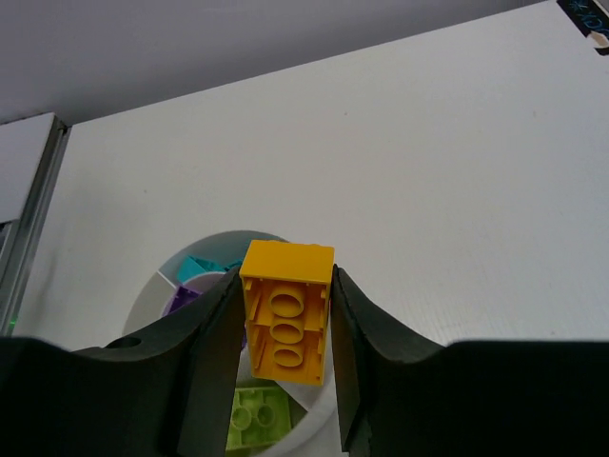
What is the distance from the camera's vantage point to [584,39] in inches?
16.08

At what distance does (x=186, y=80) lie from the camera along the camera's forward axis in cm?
53.7

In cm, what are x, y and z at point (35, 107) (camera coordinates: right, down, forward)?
(-40.3, -19.0, 55.1)

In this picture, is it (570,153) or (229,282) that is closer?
(229,282)

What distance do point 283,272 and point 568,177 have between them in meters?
0.330

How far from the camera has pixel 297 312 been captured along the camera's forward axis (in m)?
0.135

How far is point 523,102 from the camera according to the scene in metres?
0.386

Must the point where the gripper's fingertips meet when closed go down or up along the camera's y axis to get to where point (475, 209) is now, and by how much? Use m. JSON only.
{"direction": "up", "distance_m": 0.039}

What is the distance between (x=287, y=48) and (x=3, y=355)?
1.797ft

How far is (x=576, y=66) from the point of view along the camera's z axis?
39.4 cm

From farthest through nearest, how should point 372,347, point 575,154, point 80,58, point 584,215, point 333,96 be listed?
point 80,58
point 333,96
point 575,154
point 584,215
point 372,347

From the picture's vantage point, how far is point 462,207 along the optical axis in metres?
0.344

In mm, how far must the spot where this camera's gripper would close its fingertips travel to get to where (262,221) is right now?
240

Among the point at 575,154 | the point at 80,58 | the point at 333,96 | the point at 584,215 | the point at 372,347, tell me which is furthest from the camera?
the point at 80,58

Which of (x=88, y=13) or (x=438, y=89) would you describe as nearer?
(x=438, y=89)

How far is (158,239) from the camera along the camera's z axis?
1.319 feet

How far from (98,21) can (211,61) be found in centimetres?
14.2

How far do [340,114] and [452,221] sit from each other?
0.601 feet

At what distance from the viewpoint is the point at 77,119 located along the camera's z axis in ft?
1.880

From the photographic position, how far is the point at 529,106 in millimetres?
382

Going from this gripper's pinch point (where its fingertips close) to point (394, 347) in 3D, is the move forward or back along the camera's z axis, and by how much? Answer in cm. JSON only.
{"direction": "back", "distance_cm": 7.5}

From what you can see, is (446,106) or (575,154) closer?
(575,154)

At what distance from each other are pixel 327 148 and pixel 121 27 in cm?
31.1

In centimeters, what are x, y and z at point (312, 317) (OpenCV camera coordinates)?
(0.3, 3.1, 14.0)

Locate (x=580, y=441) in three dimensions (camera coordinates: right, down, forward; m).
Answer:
(0.021, 0.016, 0.028)

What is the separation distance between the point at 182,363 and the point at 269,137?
0.395 m

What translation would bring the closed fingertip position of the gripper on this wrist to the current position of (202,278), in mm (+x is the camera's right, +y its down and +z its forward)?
(-58, 11, 83)
